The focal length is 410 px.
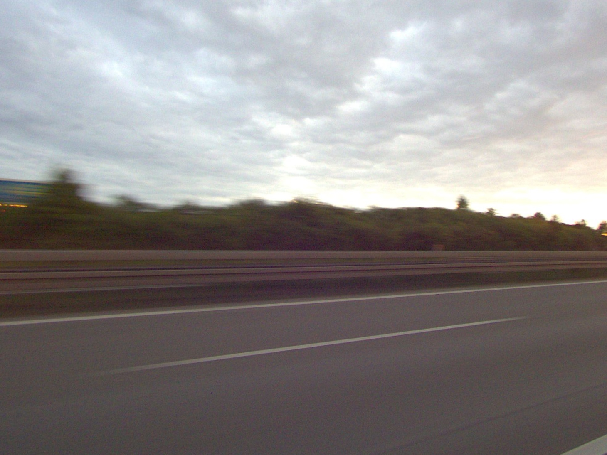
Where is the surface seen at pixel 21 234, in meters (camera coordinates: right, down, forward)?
(-20.78, 0.50, 31.08)

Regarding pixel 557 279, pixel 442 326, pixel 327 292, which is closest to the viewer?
pixel 442 326

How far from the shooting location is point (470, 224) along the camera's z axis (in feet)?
194

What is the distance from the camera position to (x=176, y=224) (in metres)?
38.1

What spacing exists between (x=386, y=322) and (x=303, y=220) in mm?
38149

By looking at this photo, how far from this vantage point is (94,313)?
322 inches

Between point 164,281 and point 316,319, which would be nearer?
point 316,319

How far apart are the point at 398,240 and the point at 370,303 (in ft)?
130

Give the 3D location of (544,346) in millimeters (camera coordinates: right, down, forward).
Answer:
(3583, 1696, 5909)

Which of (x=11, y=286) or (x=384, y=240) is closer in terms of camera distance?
(x=11, y=286)

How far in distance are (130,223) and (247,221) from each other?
38.2 feet

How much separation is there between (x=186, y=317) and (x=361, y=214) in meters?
50.4

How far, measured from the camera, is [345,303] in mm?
9810

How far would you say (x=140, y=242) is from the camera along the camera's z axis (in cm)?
3844

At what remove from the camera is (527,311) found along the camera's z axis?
355 inches

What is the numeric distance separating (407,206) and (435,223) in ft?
21.7

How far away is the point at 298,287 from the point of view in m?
12.2

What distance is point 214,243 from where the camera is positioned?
137 feet

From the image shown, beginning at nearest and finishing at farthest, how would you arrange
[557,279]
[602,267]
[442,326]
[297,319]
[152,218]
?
[442,326]
[297,319]
[557,279]
[602,267]
[152,218]

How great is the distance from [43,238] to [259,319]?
96.4 feet

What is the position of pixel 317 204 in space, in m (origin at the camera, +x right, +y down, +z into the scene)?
(1.65, -2.48, 46.63)

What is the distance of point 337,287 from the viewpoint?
12.7 meters
